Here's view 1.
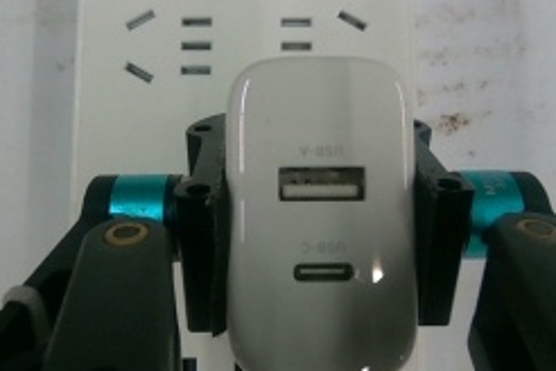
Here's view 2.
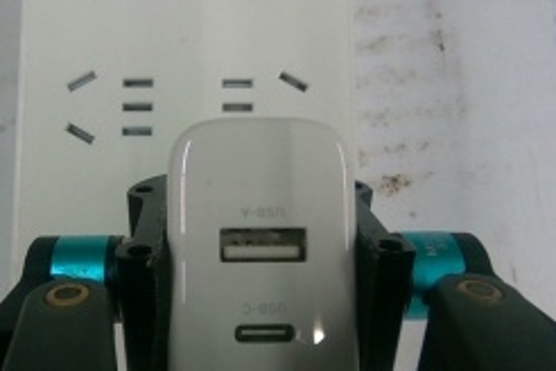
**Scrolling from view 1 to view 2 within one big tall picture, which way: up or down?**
Up.

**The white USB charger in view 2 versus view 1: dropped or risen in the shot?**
Dropped.

